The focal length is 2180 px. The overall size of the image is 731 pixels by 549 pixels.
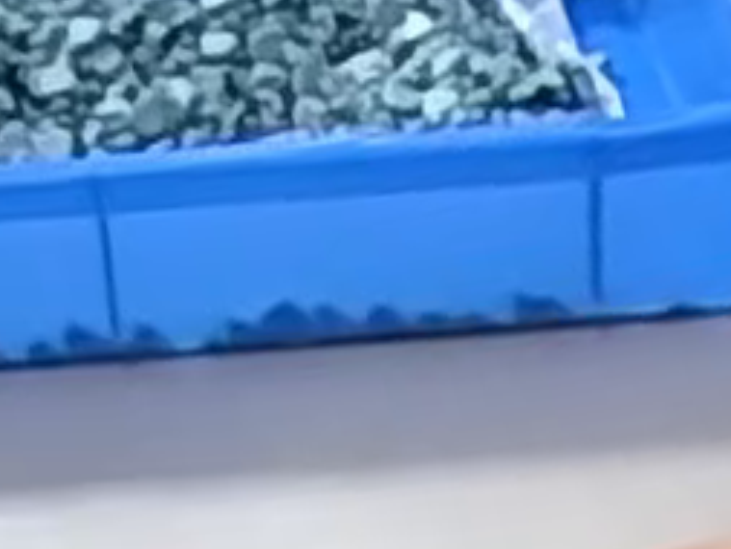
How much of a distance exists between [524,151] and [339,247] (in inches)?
2.08

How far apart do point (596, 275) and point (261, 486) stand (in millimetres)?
107

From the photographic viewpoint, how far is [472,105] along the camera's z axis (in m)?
0.627

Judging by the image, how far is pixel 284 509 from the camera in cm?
50.8

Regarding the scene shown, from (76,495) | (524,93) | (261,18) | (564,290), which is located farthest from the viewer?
(261,18)

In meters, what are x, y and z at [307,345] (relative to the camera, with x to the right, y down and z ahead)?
(-0.015, 0.018, 0.569)

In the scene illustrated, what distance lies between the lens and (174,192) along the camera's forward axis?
1.738 feet

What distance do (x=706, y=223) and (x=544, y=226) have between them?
0.040 metres

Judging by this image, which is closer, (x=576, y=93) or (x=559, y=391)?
(x=559, y=391)

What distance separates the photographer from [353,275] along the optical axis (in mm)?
556

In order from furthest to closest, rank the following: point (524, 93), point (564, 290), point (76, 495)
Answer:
point (524, 93), point (564, 290), point (76, 495)

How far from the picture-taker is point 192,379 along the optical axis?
56.5 cm

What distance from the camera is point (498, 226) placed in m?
0.546

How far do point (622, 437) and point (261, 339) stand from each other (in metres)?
0.098

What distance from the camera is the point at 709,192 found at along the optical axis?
541 millimetres

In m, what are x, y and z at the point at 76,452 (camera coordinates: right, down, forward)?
(-0.072, 0.044, 0.540)

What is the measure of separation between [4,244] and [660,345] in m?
0.170

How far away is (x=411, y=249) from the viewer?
551 millimetres

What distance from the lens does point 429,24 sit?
0.697 m

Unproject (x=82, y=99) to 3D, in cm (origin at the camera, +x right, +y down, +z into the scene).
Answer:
(-8.7, -5.4, 66.8)

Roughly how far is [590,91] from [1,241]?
207 mm

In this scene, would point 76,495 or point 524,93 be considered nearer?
point 76,495
